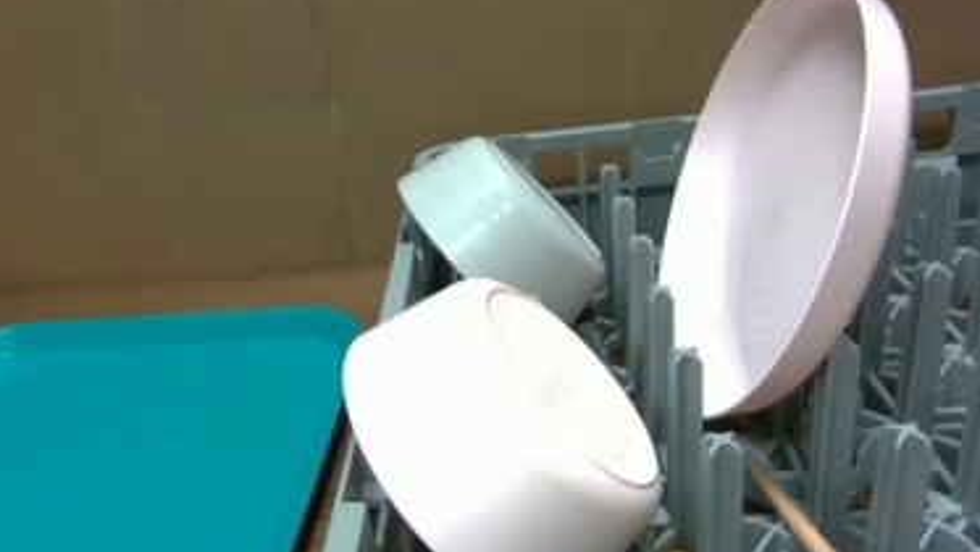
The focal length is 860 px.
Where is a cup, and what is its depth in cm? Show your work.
Pixel: (497, 227)
Endpoints: (433, 161), (580, 308)
Apparent span = √((580 - 433)² + (308 - 161)²) = 208 px
Real span ≈ 10.1 cm
Distance = focal length · real span / apparent span = 860 · 10.1 / 208 = 41.8 cm
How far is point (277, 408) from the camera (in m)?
0.483
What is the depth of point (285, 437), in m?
0.457
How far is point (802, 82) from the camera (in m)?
0.356
